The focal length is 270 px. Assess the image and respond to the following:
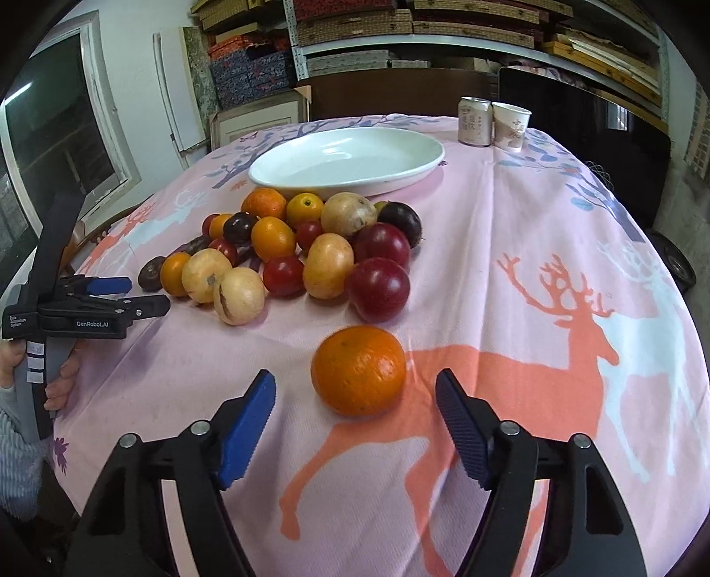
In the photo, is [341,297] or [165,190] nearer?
[341,297]

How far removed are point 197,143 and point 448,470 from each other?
1767 millimetres

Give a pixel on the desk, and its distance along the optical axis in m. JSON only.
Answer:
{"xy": [510, 275], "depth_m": 0.180}

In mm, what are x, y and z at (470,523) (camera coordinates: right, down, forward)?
(50, 98, 83)

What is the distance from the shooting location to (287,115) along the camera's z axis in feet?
3.497

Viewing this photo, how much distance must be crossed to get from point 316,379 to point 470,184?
0.931ft

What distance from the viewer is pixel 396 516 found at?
92 millimetres

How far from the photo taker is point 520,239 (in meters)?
0.204

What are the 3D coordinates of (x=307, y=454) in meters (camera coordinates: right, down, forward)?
(-0.024, 0.074, 0.117)

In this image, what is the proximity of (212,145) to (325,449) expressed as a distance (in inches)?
66.67

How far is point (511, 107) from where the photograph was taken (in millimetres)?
343

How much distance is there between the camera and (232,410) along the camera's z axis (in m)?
0.081

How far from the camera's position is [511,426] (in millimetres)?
70

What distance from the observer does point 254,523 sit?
0.297ft

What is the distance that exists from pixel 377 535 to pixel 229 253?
8.99 inches

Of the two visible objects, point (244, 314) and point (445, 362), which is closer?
point (445, 362)

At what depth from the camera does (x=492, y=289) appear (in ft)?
0.567

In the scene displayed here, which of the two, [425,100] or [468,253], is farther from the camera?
[425,100]
